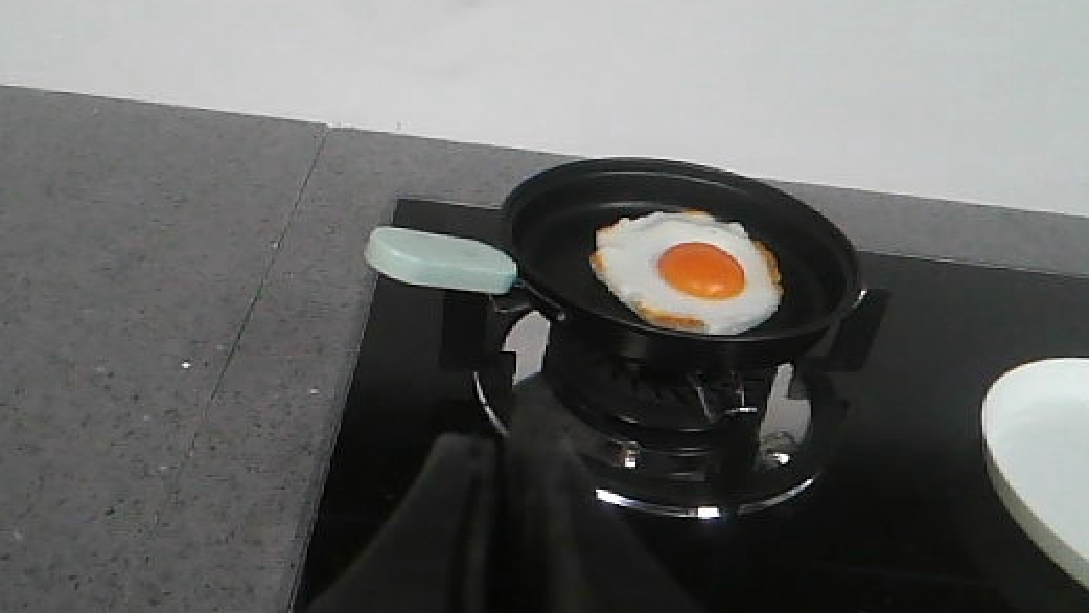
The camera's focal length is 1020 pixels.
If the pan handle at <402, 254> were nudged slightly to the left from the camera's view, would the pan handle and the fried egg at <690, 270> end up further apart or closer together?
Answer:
further apart
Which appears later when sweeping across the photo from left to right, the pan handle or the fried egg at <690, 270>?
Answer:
the fried egg
